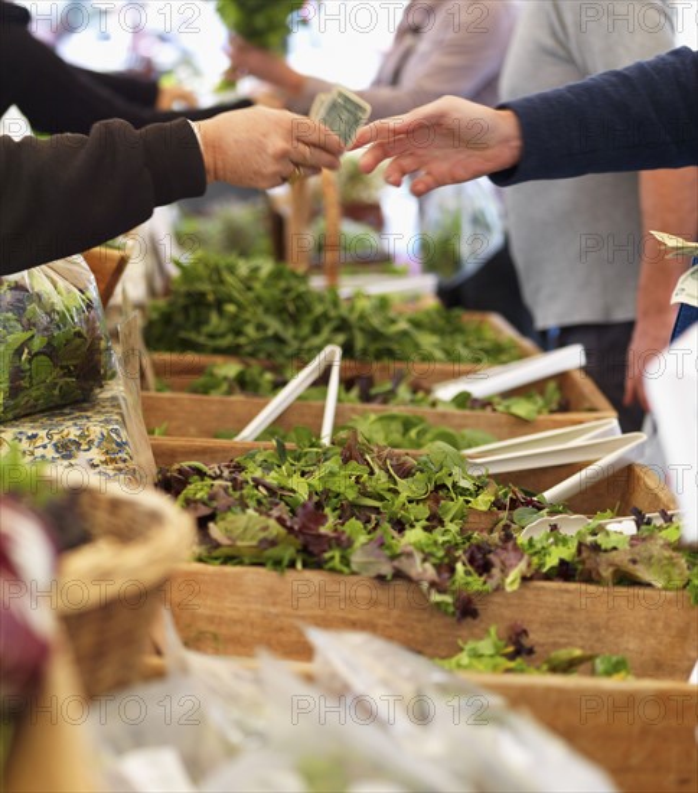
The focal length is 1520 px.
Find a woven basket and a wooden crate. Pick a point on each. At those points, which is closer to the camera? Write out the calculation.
Woven basket: at (118, 581), depth ~ 113.2 cm
Wooden crate: at (587, 503), depth ~ 171.3 cm
Depths: 113.2 < 171.3
Answer: woven basket
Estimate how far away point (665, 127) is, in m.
1.74
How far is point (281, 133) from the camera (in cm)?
163.9
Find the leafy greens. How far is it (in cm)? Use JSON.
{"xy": [306, 319], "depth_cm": 227.6}
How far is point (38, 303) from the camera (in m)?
1.61
